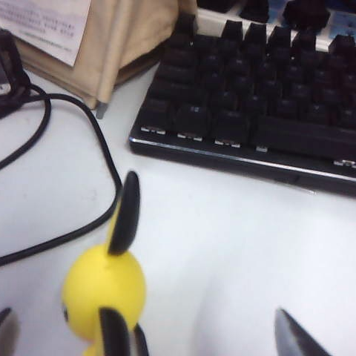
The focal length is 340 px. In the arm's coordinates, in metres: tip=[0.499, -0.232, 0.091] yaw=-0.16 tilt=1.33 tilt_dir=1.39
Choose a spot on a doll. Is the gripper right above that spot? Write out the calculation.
Doll: pixel (104, 292)
Going straight down, the gripper lands at: (143, 325)
Error right in the image ≈ -0.014 m
Error up in the image ≈ 0.010 m
Image right, in the arm's axes = (cos(yaw), sin(yaw)) = (cos(-0.16), sin(-0.16)) = (0.987, -0.159)
Image up, in the arm's axes = (-sin(yaw), cos(yaw)) = (0.159, 0.987)
Move = error right · image right + error up · image up = -0.014 · (0.987, -0.159) + 0.010 · (0.159, 0.987) = (-0.012, 0.012) m
New position = tip + move = (0.499, -0.232) + (-0.012, 0.012) = (0.487, -0.220) m
Distance to move = √((-0.012)² + 0.012²) = 0.017 m
Lined up (within 0.02 m)? 0.017 < 0.02, so yes
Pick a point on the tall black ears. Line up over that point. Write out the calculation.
Tall black ears: pixel (125, 215)
Going straight down, the gripper lands at: (143, 325)
Error right in the image ≈ -0.009 m
Error up in the image ≈ 0.028 m
Image right, in the arm's axes = (cos(yaw), sin(yaw)) = (cos(-0.16), sin(-0.16)) = (0.987, -0.159)
Image up, in the arm's axes = (-sin(yaw), cos(yaw)) = (0.159, 0.987)
Move = error right · image right + error up · image up = -0.009 · (0.987, -0.159) + 0.028 · (0.159, 0.987) = (-0.004, 0.029) m
New position = tip + move = (0.499, -0.232) + (-0.004, 0.029) = (0.495, -0.203) m
Distance to move = √((-0.004)² + 0.029²) = 0.029 m
Lined up before moving (within 0.02 m)? 0.029 ≥ 0.02, so no
